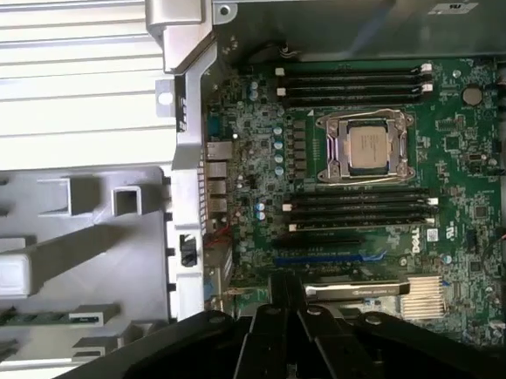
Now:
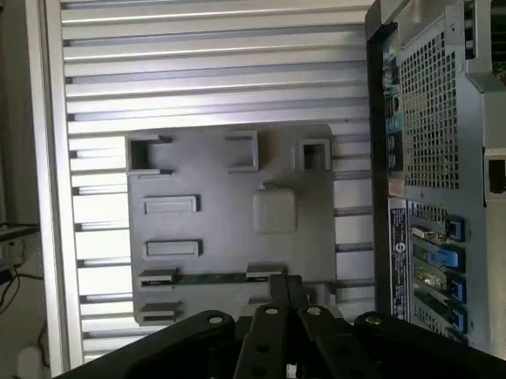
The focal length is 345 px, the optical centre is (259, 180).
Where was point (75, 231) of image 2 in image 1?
out of view
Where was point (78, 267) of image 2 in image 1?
out of view
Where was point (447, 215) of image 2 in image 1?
hidden
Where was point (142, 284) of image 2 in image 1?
out of view
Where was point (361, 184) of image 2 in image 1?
hidden
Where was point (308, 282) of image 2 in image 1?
[139, 321]
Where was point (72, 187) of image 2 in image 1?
out of view
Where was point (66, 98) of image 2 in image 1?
out of view
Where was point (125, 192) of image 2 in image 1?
out of view
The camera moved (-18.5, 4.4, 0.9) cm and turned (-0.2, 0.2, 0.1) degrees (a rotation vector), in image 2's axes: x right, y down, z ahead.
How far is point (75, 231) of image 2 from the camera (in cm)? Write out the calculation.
In image 1: out of view, so can't triangulate
Depth ≈ 37.3 cm
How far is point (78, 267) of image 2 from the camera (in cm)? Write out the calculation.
In image 1: out of view, so can't triangulate
Depth ≈ 37.3 cm
